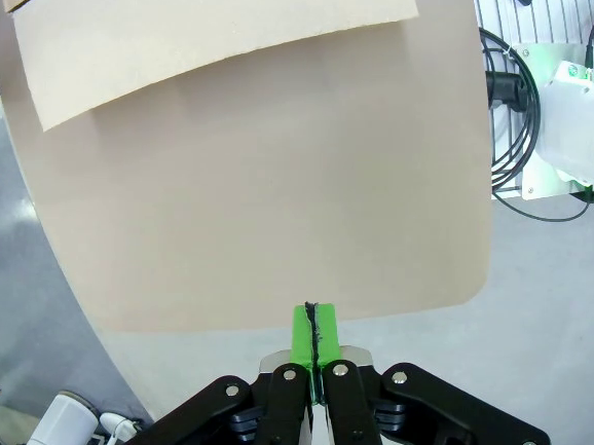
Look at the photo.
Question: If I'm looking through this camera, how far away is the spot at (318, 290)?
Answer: The depth is 18.2 in.

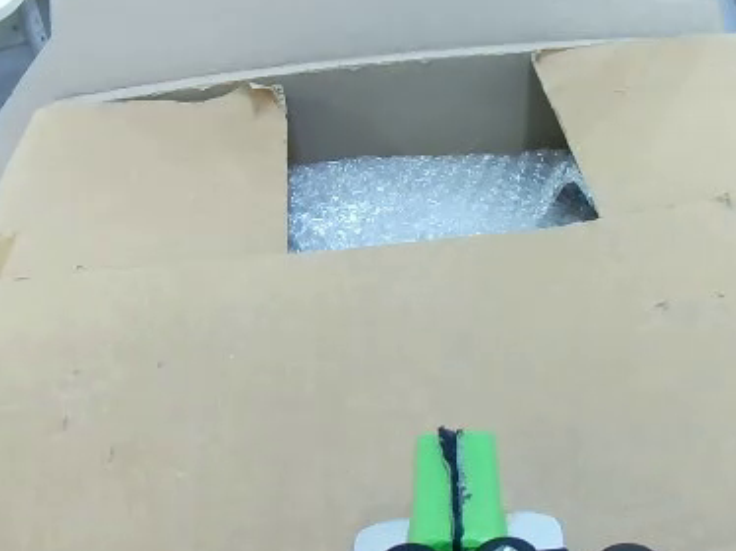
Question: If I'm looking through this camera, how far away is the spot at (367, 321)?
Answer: The depth is 8.1 in.

